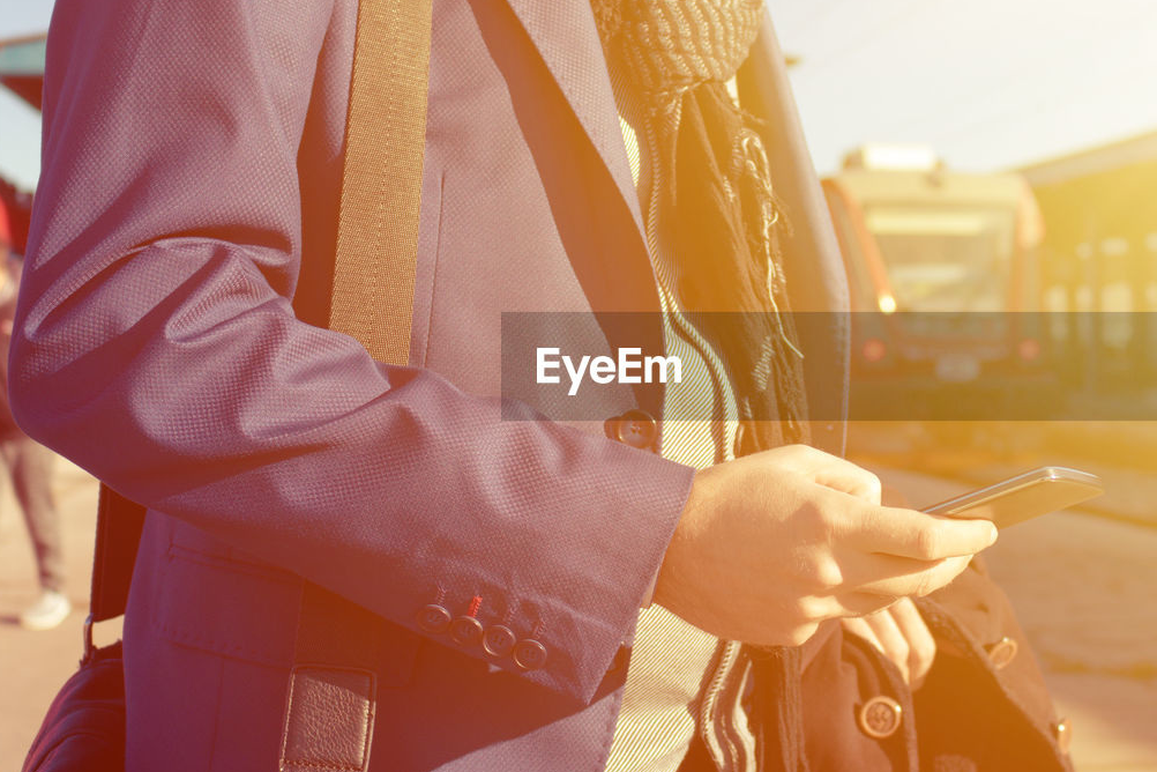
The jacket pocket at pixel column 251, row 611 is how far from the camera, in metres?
0.960
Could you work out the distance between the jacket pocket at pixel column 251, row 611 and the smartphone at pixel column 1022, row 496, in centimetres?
38.3
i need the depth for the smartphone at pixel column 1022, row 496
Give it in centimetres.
97.2
